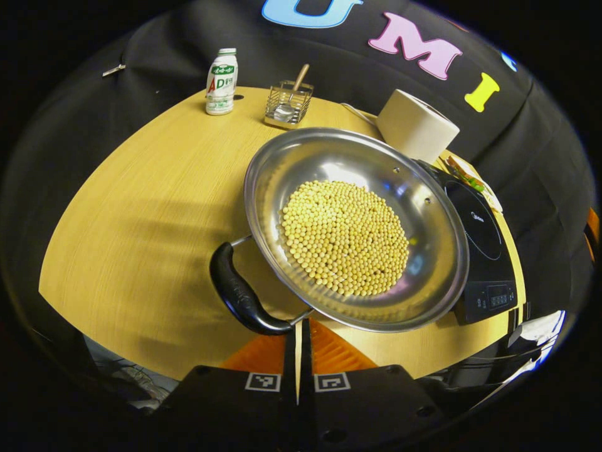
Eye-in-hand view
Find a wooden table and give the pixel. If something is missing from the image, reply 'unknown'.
column 148, row 220
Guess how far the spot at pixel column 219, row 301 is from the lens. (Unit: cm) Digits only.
16.5
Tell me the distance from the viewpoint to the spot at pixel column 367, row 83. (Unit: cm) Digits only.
54.5
